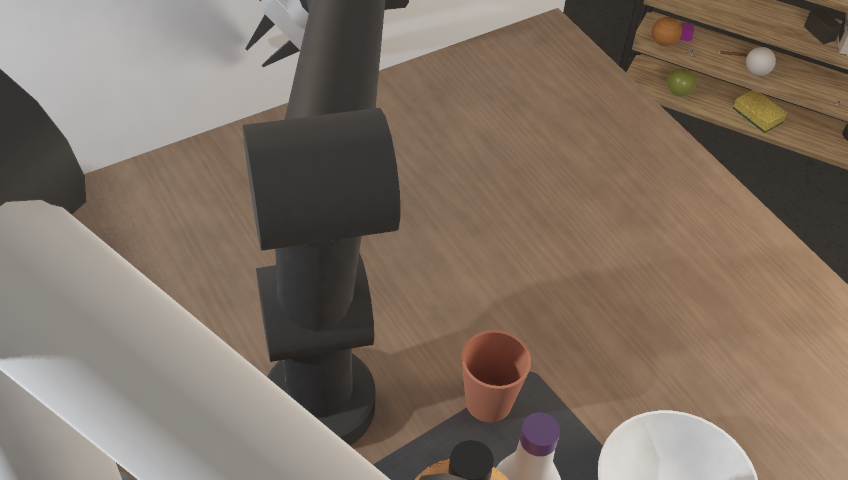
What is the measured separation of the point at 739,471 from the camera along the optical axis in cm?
104.4

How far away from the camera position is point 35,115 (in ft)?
1.642

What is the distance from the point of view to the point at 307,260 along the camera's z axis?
779 mm

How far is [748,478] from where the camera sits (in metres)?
1.033

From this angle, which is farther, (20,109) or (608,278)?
(608,278)

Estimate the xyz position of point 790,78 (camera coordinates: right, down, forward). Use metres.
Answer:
(0.863, -0.380, 2.484)

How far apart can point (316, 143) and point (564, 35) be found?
0.900m

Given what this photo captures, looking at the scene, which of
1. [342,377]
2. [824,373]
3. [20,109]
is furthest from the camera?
[824,373]

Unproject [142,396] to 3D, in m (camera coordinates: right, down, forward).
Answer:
(-0.131, 0.073, 0.491)

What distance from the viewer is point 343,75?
0.785 metres

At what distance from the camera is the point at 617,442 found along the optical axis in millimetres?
1057

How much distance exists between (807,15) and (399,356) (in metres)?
1.692

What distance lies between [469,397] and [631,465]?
17.7cm

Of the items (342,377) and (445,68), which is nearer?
(342,377)

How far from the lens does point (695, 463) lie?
1.069 m

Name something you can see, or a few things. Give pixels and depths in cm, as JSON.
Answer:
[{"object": "cup", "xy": [494, 368], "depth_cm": 110.8}]

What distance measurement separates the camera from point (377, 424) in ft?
3.579

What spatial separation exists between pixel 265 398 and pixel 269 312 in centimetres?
40.2
